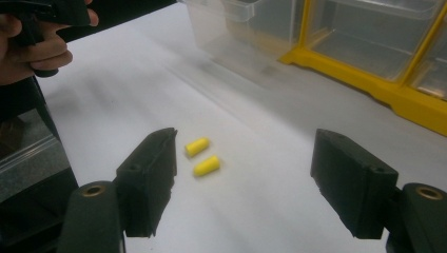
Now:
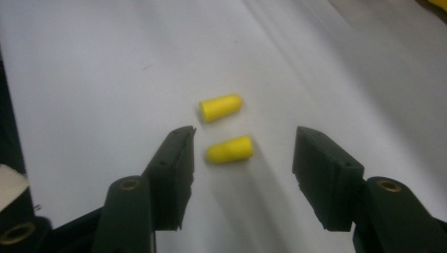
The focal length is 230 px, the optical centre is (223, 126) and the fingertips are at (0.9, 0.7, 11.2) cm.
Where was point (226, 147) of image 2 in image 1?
[202, 164]
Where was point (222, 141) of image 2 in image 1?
[202, 164]
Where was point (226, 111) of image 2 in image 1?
[200, 146]
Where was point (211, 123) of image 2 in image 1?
[193, 157]
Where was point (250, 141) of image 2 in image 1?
[217, 158]
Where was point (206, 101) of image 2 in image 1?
[187, 144]
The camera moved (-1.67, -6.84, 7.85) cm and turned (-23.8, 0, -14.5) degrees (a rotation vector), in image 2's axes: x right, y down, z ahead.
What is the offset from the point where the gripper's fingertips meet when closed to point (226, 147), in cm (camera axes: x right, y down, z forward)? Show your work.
Match in image 1: (202, 164)
Lens distortion: small
With the camera's turn undone = (202, 164) rotated by (23.8, 0, 14.5) degrees = (205, 61)
Parallax in y = 61 - 147 = -86 px
Pixels from centre = 61 - 126 = -65 px
Depth = (focal length × move down - pixels from centre × move ahead) / parallax = (230 × (-6.84) - (-65) × 7.85) / (-86) = (-1573.2 - (-510.25)) / (-86) = -1062.95 / (-86) = 12.4 cm
Right of the camera = (x - centre x) × depth / focal length = (226 - 223) × 12.4 / 230 = 0.2 cm
Down from the camera = (y - centre y) × depth / focal length = (147 - 126) × 12.4 / 230 = 1.1 cm
From the fingertips = (right, down, depth) - fingertips = (0.2, 1.1, 12.4) - (0.9, 0.7, 11.2) = (-0.7, 0.4, 1.2) cm
Between the fingers? maybe
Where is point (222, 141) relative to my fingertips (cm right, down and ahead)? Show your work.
Match in image 1: (202, 164)
Lens distortion: small
With the camera's turn undone = (202, 164) rotated by (23.8, 0, 14.5) degrees = (205, 61)
Parallax in y = 61 - 141 = -80 px
Pixels from centre = 61 - 126 = -65 px
Depth = (focal length × move down - pixels from centre × move ahead) / parallax = (230 × (-6.84) - (-65) × 7.85) / (-80) = (-1573.2 - (-510.25)) / (-80) = -1062.95 / (-80) = 13.3 cm
Right of the camera = (x - centre x) × depth / focal length = (222 - 223) × 13.3 / 230 = -0.1 cm
Down from the camera = (y - centre y) × depth / focal length = (141 - 126) × 13.3 / 230 = 0.9 cm
From the fingertips = (right, down, depth) - fingertips = (-0.1, 0.9, 13.3) - (0.9, 0.7, 11.2) = (-1.0, 0.2, 2.1) cm
Between the fingers? no
